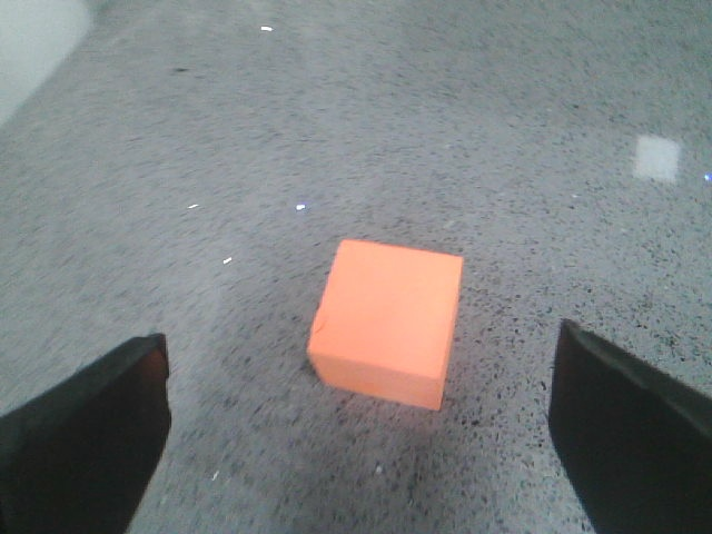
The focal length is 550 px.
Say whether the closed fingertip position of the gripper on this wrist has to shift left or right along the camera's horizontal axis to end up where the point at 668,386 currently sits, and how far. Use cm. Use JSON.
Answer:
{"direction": "right", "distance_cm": 4.9}

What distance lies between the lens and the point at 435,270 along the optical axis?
25.2 centimetres

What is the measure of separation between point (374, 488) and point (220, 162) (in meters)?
0.223

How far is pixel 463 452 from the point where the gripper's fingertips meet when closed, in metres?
0.173

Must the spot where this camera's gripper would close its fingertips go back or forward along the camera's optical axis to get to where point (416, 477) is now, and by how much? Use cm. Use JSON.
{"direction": "forward", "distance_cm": 14.7}

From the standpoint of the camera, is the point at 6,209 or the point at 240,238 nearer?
the point at 240,238

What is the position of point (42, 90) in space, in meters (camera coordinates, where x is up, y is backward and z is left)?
(0.115, -0.413, 0.234)

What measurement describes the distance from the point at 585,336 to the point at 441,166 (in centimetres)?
25.1

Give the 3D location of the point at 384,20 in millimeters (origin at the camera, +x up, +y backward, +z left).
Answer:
(171, -421, -21)

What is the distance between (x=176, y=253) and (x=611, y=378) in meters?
0.289

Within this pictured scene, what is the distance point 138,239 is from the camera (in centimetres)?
34.4

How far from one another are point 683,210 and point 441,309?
175 mm

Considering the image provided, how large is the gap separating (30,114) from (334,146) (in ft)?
0.744

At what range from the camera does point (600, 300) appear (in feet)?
0.972

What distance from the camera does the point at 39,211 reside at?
36.0 centimetres

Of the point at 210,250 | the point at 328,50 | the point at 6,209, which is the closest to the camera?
the point at 210,250

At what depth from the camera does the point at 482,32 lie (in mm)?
405

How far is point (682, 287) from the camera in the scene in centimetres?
29.6

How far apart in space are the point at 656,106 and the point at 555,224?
0.374ft

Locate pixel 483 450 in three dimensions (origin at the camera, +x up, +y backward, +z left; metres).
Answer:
(-0.099, -0.266, -0.061)

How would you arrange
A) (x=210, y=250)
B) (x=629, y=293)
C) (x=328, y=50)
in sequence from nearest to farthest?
1. (x=629, y=293)
2. (x=210, y=250)
3. (x=328, y=50)

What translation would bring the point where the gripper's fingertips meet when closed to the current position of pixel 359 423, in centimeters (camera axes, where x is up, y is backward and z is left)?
(-5.7, -16.1, -0.2)

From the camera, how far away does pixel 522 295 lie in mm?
301

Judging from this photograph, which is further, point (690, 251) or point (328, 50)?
point (328, 50)

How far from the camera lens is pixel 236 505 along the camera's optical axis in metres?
0.265

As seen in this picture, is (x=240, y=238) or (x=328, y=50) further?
(x=328, y=50)

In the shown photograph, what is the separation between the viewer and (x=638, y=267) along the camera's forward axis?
30.4 cm
